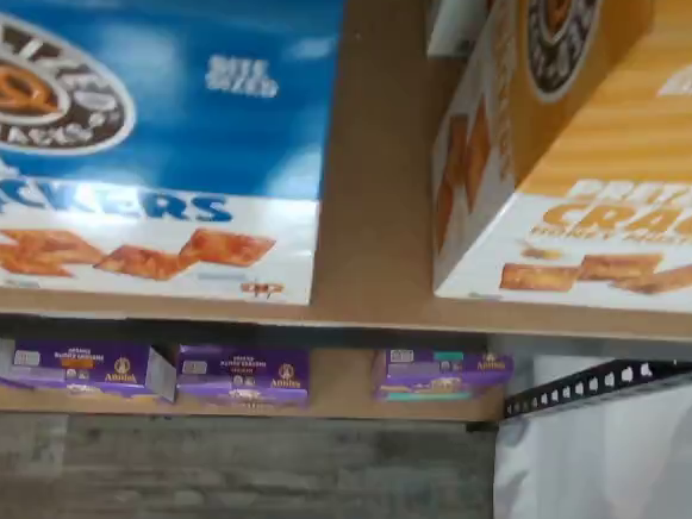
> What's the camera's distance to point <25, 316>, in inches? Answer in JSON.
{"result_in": 13}
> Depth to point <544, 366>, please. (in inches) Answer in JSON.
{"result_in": 39}
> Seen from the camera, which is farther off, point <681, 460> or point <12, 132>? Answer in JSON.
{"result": "point <681, 460>"}
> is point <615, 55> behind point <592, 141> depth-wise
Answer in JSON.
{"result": false}
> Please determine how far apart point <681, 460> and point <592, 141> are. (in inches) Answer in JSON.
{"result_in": 28}
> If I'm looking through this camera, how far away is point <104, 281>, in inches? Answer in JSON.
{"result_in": 12}
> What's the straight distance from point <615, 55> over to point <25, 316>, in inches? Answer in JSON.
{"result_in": 11}
